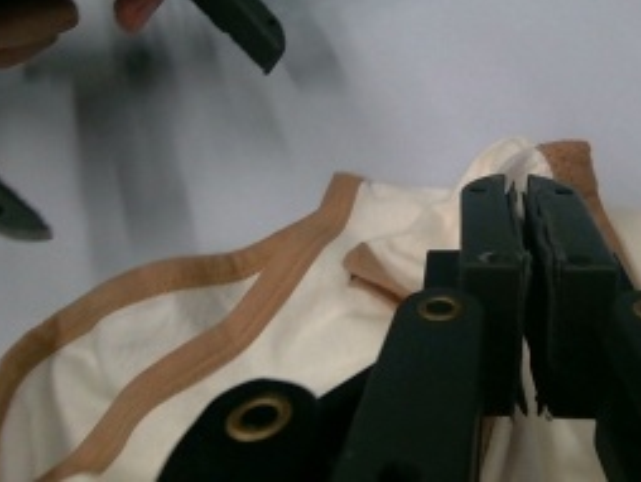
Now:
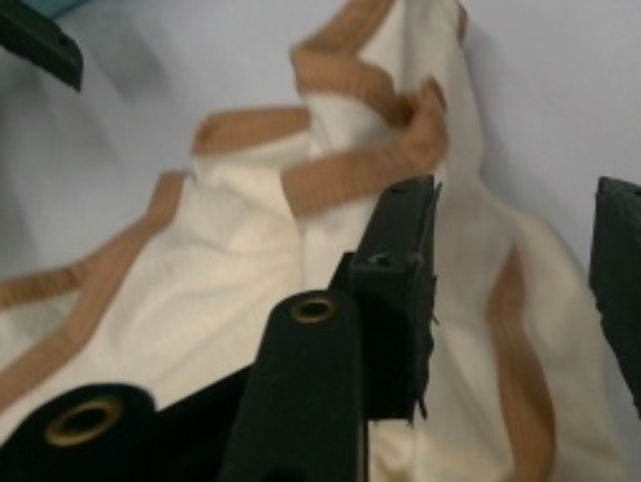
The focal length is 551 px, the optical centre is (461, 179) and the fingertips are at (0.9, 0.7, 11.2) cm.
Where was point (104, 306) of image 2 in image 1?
[275, 308]
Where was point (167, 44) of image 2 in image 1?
[345, 37]
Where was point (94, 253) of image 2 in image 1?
[257, 246]
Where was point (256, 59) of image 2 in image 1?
[433, 67]
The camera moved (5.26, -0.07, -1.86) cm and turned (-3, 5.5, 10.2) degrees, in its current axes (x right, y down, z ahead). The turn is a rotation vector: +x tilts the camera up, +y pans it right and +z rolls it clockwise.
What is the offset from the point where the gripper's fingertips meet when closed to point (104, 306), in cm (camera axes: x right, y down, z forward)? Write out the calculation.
Same point in image 1: (275, 308)
Lens distortion: small
With the camera's turn undone = (275, 308) rotated by (3, -5.5, -10.2) degrees = (241, 318)
Shift in x = 241 - 104 = 137 px
Pixels from centre = 241 - 461 = -220 px
Depth = (focal length × move right - pixels from centre × move ahead) / shift = (551 × 5.26 - (-220) × (-1.86)) / 137 = (2898.26 - 409.2) / 137 = 2489.06 / 137 = 18.2 cm
Right of the camera ≈ -11.9 cm
Down from the camera ≈ 4.3 cm
Offset = (right, down, depth) - fingertips = (-11.9, 4.3, 18.2) - (0.9, 0.7, 11.2) = (-12.8, 3.6, 7.0) cm
Would the fingertips close on that exact spot? no
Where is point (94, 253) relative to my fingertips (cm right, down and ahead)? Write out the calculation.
Same point in image 1: (257, 246)
Lens distortion: small
With the camera's turn undone = (257, 246) rotated by (3, -5.5, -10.2) degrees = (210, 260)
Shift in x = 210 - 94 = 116 px
Pixels from centre = 210 - 461 = -251 px
Depth = (focal length × move right - pixels from centre × move ahead) / shift = (551 × 5.26 - (-251) × (-1.86)) / 116 = (2898.26 - 466.86) / 116 = 2431.4 / 116 = 21.0 cm
Right of the camera ≈ -14.2 cm
Down from the camera ≈ 2.9 cm
Offset = (right, down, depth) - fingertips = (-14.2, 2.9, 21.0) - (0.9, 0.7, 11.2) = (-15.1, 2.2, 9.8) cm
Would the fingertips close on that exact spot? no
